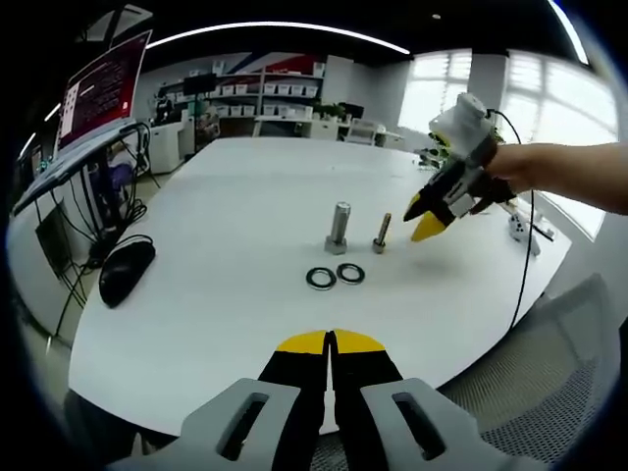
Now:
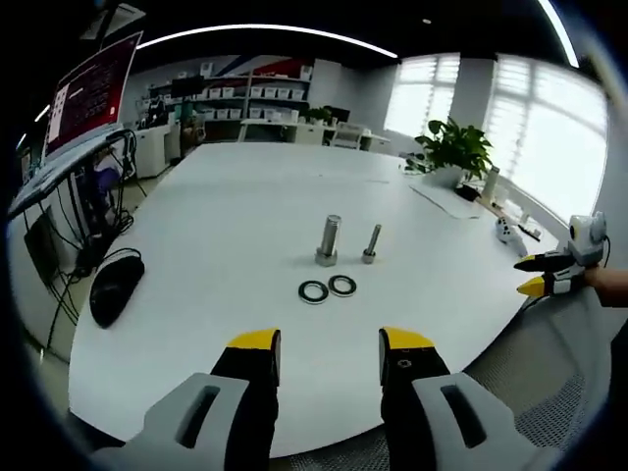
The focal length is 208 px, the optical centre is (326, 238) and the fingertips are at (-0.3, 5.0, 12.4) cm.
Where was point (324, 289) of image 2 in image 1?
[331, 276]
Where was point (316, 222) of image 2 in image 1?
[327, 212]
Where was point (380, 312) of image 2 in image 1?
[385, 303]
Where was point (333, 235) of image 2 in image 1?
[342, 222]
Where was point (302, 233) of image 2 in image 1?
[312, 223]
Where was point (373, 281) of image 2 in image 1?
[381, 270]
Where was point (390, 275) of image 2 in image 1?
[398, 265]
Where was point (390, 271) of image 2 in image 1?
[398, 261]
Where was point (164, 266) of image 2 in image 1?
[175, 252]
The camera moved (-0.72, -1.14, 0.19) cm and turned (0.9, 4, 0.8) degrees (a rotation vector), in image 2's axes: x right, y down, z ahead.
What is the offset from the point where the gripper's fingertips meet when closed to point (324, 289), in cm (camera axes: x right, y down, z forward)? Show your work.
Match in image 1: (331, 276)
Lens distortion: small
Without the rotation = (331, 276) rotated by (-0.9, -4, -0.8) degrees = (317, 279)
Disparity in y = 279 - 289 = -10 px
Pixels from centre = 279 - 238 = 41 px
Depth = (focal length * move down - pixels from centre * move ahead) / disparity = (208 * (-1.14) - 41 * 0.19) / (-10) = (-237.12 - 7.79) / (-10) = -244.91 / (-10) = 24.5 cm
Right of the camera = (x - centre x) * depth / focal length = (324 - 326) * 24.5 / 208 = -0.2 cm
Down from the camera = (y - centre y) * depth / focal length = (289 - 238) * 24.5 / 208 = 6.0 cm
From the fingertips = (right, down, depth) - fingertips = (-0.2, 6.0, 24.5) - (-0.3, 5.0, 12.4) = (0.1, 1.0, 12.1) cm
Between the fingers? no
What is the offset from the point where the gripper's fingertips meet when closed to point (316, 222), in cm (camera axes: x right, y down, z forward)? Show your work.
Match in image 1: (327, 212)
Lens distortion: small
Without the rotation = (327, 212) rotated by (-0.9, -4, -0.8) degrees = (312, 215)
Disparity in y = 215 - 222 = -7 px, too small to triangulate
Depth ≈ 37.6 cm
Right of the camera = (x - centre x) * depth / focal length = (316 - 326) * 37.6 / 208 = -1.8 cm
Down from the camera = (y - centre y) * depth / focal length = (222 - 238) * 37.6 / 208 = -2.9 cm
From the fingertips = (right, down, depth) - fingertips = (-1.8, -2.9, 37.6) - (-0.3, 5.0, 12.4) = (-1.5, -7.9, 25.2) cm
Between the fingers? no
